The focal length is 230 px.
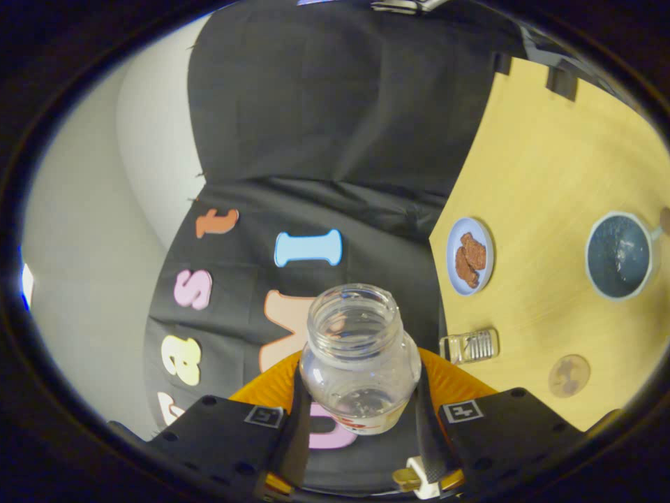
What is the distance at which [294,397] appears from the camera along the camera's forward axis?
84 mm

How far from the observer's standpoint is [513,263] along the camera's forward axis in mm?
318

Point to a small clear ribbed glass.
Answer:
(470, 344)

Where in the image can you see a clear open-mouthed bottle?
[359, 343]

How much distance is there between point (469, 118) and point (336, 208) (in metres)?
0.754

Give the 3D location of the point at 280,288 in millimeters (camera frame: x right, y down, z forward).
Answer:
(-202, 150, 809)

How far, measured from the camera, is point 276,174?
1.171m

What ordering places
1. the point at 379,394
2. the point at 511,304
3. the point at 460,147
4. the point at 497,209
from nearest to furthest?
the point at 379,394, the point at 511,304, the point at 497,209, the point at 460,147

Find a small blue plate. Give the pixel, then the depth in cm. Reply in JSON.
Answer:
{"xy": [470, 257], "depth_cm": 45.0}

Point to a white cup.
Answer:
[618, 255]

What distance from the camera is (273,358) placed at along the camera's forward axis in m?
0.650

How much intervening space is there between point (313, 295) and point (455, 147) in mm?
916

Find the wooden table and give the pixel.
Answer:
(553,161)

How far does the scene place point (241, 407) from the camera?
0.066 m

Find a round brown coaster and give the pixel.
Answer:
[567,375]

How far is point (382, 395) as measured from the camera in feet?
0.284

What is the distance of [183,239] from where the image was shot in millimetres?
1058

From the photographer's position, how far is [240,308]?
77.4 centimetres

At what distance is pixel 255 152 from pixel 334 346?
124.5 cm

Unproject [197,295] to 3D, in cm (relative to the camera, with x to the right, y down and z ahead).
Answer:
(-58.8, 20.3, 82.8)

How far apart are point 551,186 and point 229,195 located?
4.643 feet

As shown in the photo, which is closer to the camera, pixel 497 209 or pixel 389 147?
pixel 497 209
